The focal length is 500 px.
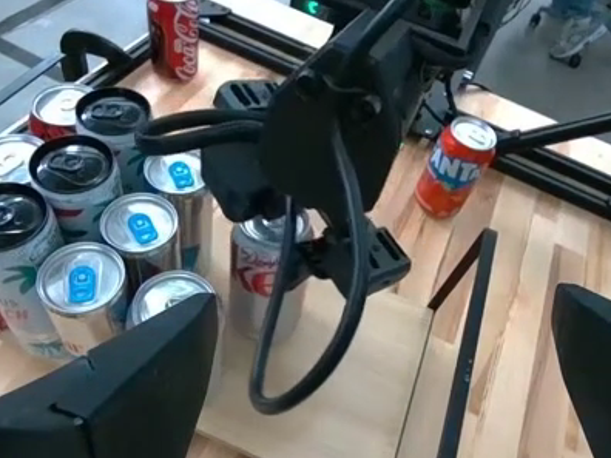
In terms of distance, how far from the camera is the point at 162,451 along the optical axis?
0.081 m

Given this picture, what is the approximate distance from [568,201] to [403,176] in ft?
0.819

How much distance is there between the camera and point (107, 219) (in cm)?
34.8

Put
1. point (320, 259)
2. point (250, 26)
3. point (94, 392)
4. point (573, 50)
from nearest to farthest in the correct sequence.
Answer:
point (94, 392)
point (320, 259)
point (250, 26)
point (573, 50)

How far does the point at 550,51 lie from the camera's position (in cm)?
274.2

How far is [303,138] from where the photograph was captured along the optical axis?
21.8 centimetres

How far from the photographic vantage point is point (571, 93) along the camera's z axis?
2.518 meters

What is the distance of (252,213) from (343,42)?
11.5 cm

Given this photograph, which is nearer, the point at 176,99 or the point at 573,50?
the point at 176,99

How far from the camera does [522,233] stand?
65.3 cm

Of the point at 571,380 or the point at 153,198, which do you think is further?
the point at 153,198

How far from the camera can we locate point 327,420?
0.424 meters

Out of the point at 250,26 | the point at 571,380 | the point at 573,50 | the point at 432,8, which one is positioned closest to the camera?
the point at 571,380

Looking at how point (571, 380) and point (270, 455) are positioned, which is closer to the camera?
point (571, 380)

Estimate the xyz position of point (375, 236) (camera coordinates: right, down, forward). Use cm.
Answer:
(4.5, 0.5, 32.0)

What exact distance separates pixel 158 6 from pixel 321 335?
0.463 metres

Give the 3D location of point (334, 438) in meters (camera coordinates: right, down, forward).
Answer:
(0.024, 0.175, 0.415)

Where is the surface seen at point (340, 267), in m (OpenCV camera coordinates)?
(0.021, 0.023, 0.295)

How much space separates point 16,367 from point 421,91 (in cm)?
42.6

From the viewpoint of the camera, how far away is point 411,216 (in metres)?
0.638

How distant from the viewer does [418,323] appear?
0.494 metres

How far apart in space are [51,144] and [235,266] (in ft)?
0.505

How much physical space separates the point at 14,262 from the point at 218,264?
21.4cm
